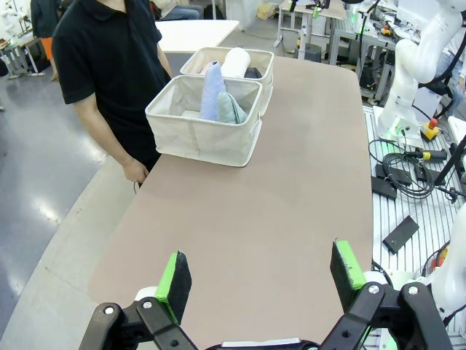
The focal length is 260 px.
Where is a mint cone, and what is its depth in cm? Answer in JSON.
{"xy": [231, 109], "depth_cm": 59.9}
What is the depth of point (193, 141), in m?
0.684
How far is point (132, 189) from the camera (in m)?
1.790
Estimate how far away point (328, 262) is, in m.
0.528
